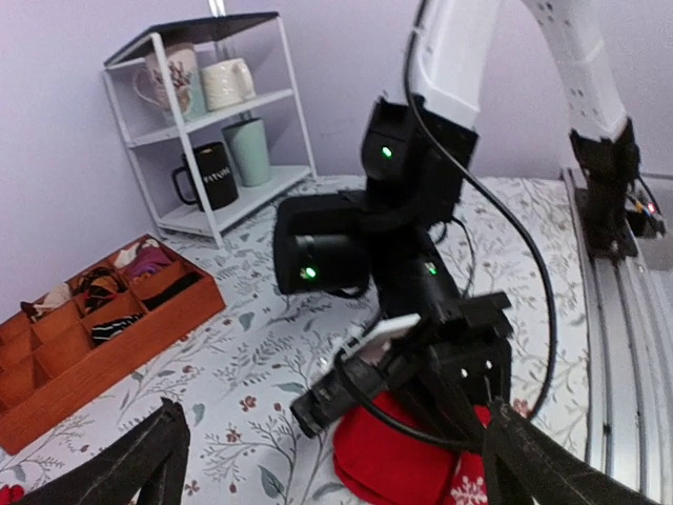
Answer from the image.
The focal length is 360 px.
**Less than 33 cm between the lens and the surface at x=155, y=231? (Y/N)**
N

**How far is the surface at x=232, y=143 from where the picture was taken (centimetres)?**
67.2 cm

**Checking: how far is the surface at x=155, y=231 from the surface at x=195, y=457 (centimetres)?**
54.9 cm

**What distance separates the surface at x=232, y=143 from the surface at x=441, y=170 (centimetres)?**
54.5 cm

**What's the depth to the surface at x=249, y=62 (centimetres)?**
76.5 cm

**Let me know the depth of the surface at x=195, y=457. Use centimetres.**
24.7 cm

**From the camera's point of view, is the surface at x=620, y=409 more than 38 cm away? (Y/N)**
N

